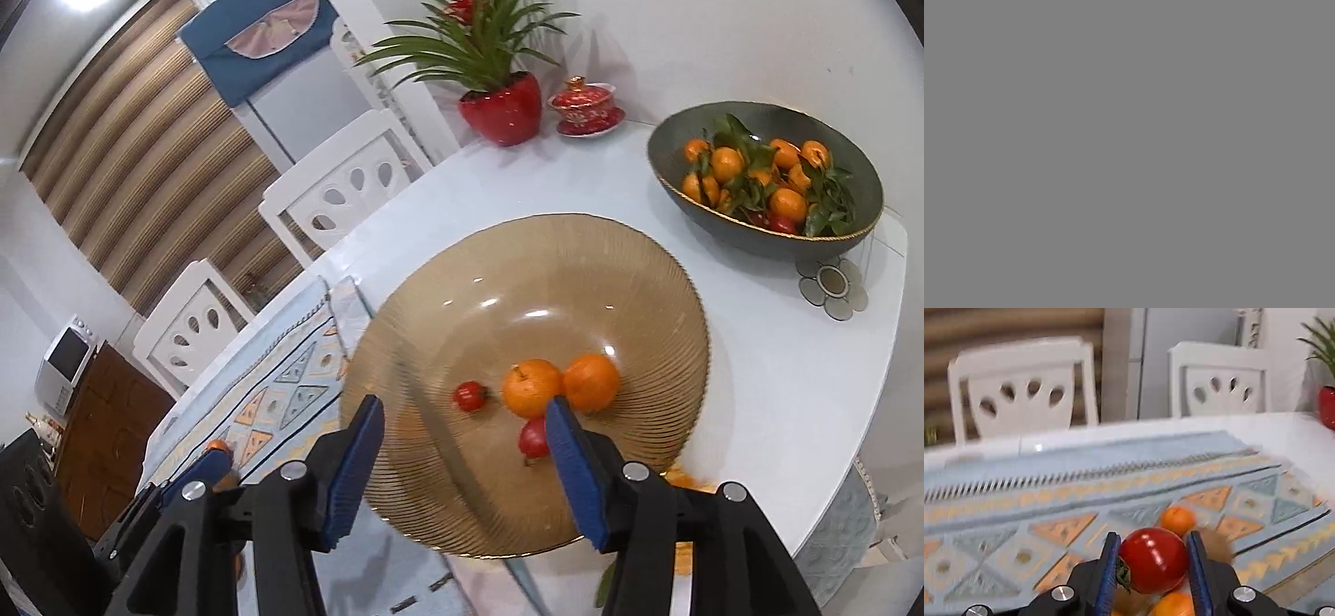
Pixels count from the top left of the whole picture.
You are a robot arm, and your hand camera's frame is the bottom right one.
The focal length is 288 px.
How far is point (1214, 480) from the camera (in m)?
0.424
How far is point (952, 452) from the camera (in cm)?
46.4
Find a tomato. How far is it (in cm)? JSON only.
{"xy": [1153, 560], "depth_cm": 10.1}
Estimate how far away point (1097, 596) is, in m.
0.076
